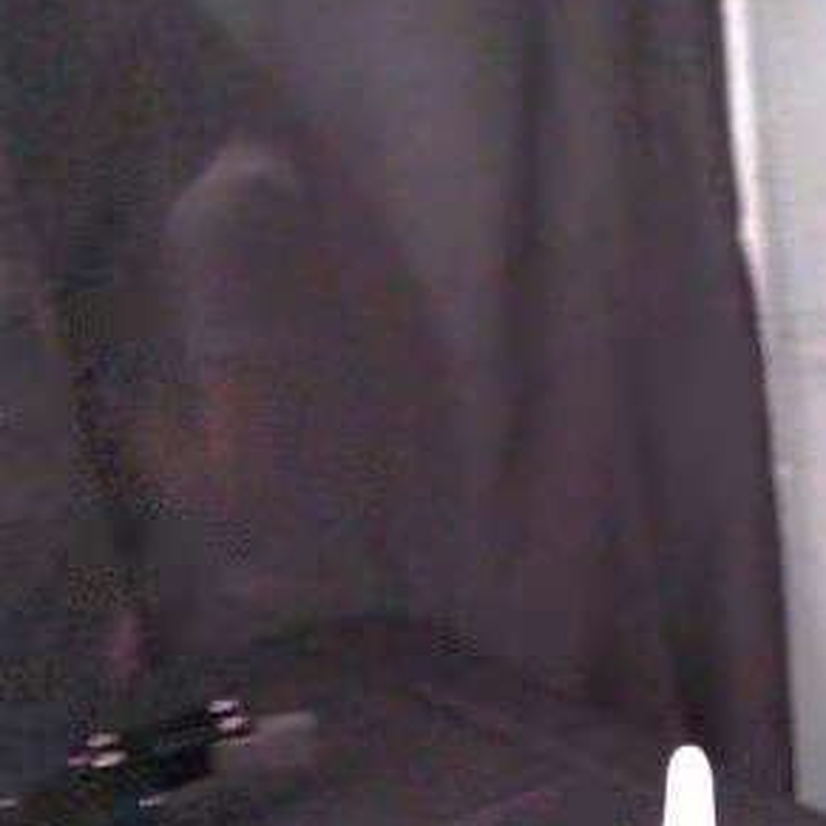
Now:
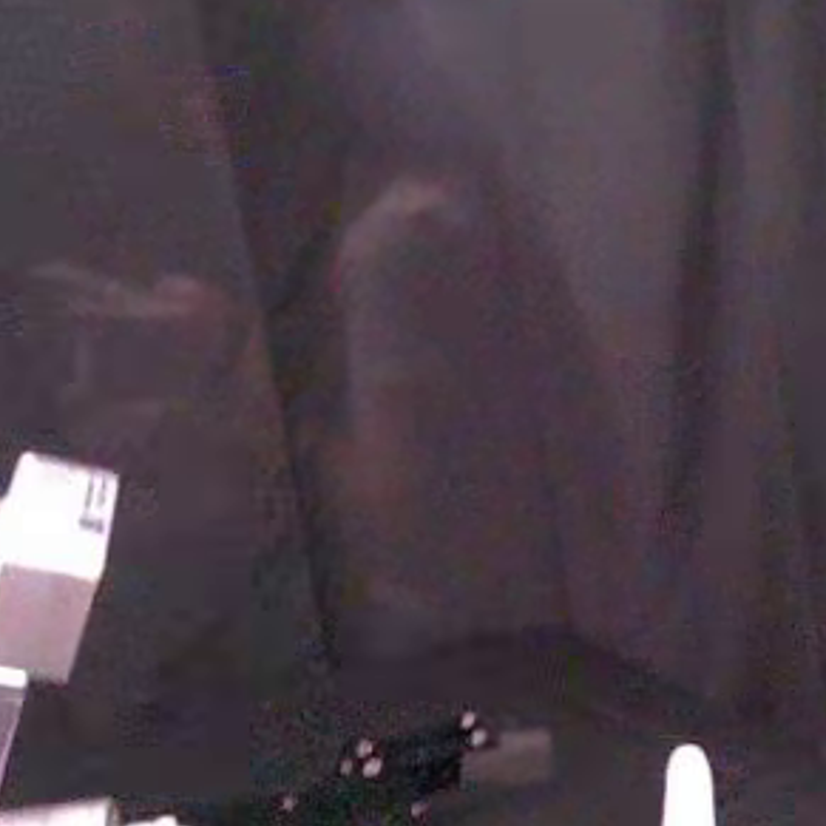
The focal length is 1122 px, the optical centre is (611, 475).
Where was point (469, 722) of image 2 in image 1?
[224, 707]
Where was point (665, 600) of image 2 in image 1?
[504, 579]
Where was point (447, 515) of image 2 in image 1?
[268, 499]
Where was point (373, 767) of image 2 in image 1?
[109, 760]
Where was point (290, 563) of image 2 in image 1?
[98, 556]
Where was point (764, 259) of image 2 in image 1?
[589, 227]
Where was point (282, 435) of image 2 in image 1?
[81, 421]
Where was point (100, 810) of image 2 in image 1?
out of view
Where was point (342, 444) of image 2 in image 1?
[149, 428]
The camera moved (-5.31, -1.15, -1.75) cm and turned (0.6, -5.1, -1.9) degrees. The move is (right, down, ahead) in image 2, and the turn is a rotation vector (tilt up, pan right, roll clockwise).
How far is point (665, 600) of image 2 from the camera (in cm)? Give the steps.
Match in image 1: (504, 579)
Lens distortion: small
Corrected for the turn = (504, 579) rotated by (-0.6, 5.1, 1.9) degrees = (601, 588)
Disparity in x = 601 - 665 = -64 px
Pixels from centre = 601 - 611 = -10 px
Depth = (focal length * move right - pixels from centre * move ahead) / disparity = (1122 * (-5.31) - (-10) * (-1.75)) / (-64) = (-5957.82 - 17.5) / (-64) = -5975.32 / (-64) = 93.4 cm
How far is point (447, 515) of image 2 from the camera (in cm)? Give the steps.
Match in image 1: (268, 499)
Lens distortion: small
Corrected for the turn = (268, 499) rotated by (-0.6, 5.1, 1.9) degrees = (374, 501)
Disparity in x = 374 - 447 = -73 px
Pixels from centre = 374 - 611 = -237 px
Depth = (focal length * move right - pixels from centre * move ahead) / disparity = (1122 * (-5.31) - (-237) * (-1.75)) / (-73) = (-5957.82 - 414.75) / (-73) = -6372.57 / (-73) = 87.3 cm
